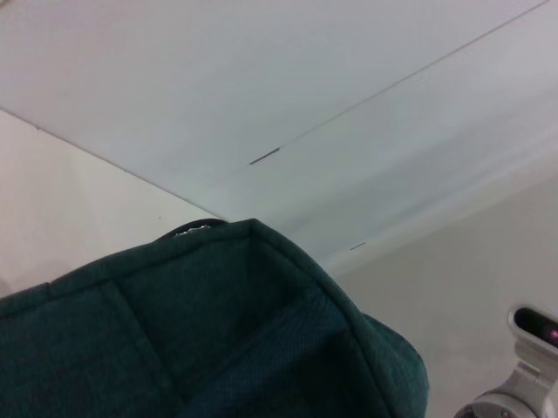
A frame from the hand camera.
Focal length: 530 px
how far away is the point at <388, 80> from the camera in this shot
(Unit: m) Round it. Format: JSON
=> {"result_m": 0.60}
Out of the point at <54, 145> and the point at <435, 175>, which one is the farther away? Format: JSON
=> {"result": "point at <435, 175>"}
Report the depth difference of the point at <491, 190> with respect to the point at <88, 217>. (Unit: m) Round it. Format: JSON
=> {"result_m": 0.82}
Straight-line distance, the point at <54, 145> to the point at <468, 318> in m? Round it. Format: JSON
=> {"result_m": 1.25}
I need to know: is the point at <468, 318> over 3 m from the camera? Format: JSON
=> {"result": false}
